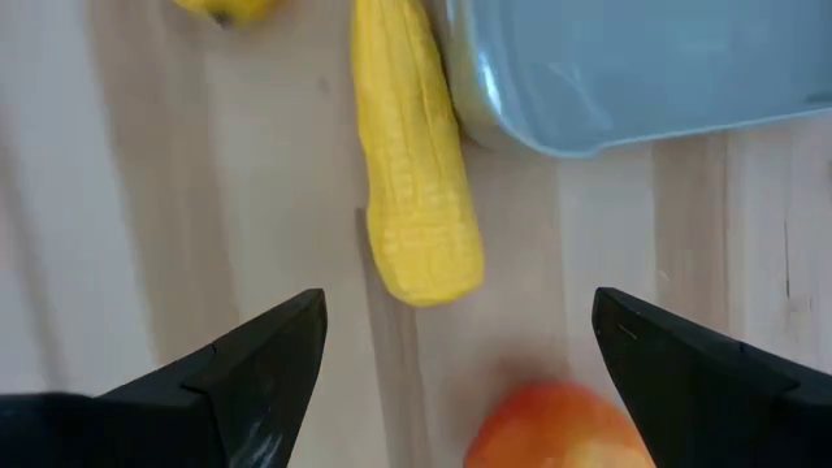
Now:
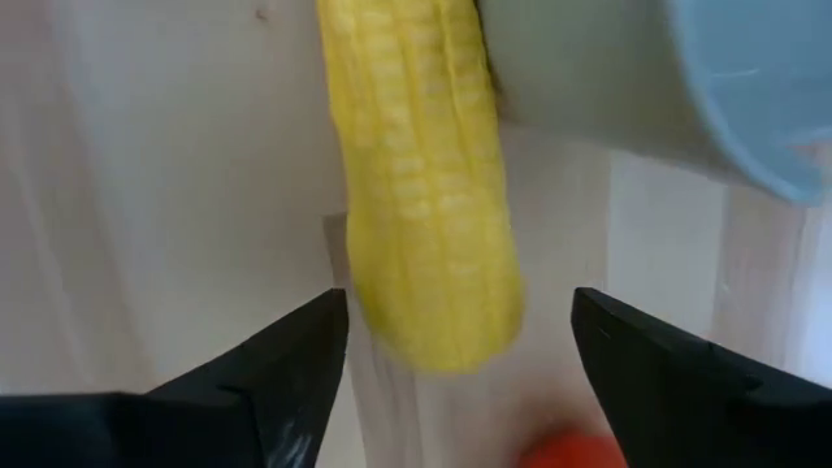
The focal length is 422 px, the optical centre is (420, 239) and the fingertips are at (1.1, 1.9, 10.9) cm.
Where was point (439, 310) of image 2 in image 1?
[420, 253]
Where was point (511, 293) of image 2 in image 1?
[472, 250]
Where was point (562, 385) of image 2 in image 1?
[534, 342]
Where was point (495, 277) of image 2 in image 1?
[460, 238]
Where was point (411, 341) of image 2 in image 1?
[402, 274]
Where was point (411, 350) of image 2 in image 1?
[405, 286]
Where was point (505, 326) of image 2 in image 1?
[468, 273]
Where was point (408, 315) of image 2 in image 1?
[401, 261]
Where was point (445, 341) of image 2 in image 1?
[425, 280]
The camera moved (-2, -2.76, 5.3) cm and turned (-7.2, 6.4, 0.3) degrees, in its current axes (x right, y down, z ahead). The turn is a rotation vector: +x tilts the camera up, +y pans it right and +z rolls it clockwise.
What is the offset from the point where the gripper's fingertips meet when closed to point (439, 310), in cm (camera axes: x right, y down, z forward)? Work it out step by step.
In image 1: (420, 253)
Lens distortion: small
With the camera's turn undone = (420, 253) rotated by (7.2, -6.4, -0.3) degrees = (372, 200)
Shift in y = 200 - 310 = -110 px
Pixels from centre = 200 - 239 = -39 px
Depth = (focal length * move down - pixels from centre * move ahead) / shift = (422 * (-2.76) - (-39) * 5.3) / (-110) = (-1164.72 - (-206.7)) / (-110) = -958.02 / (-110) = 8.7 cm
Right of the camera = (x - centre x) * depth / focal length = (439 - 420) * 8.7 / 422 = 0.4 cm
Down from the camera = (y - centre y) * depth / focal length = (310 - 239) * 8.7 / 422 = 1.5 cm
From the fingertips = (right, down, depth) - fingertips = (0.4, 1.5, 8.7) - (1.1, 1.9, 10.9) = (-0.7, -0.4, -2.2) cm
Between the fingers? maybe
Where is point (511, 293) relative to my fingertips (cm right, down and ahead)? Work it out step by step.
In image 1: (472, 250)
Lens distortion: small
With the camera's turn undone = (472, 250) rotated by (7.2, -6.4, -0.3) degrees = (425, 197)
Shift in y = 197 - 293 = -96 px
Pixels from centre = 197 - 239 = -42 px
Depth = (focal length * move down - pixels from centre * move ahead) / shift = (422 * (-2.76) - (-42) * 5.3) / (-96) = (-1164.72 - (-222.6)) / (-96) = -942.12 / (-96) = 9.8 cm
Right of the camera = (x - centre x) * depth / focal length = (511 - 420) * 9.8 / 422 = 2.1 cm
Down from the camera = (y - centre y) * depth / focal length = (293 - 239) * 9.8 / 422 = 1.3 cm
From the fingertips = (right, down, depth) - fingertips = (2.1, 1.3, 9.8) - (1.1, 1.9, 10.9) = (1.0, -0.6, -1.1) cm
Between the fingers? yes
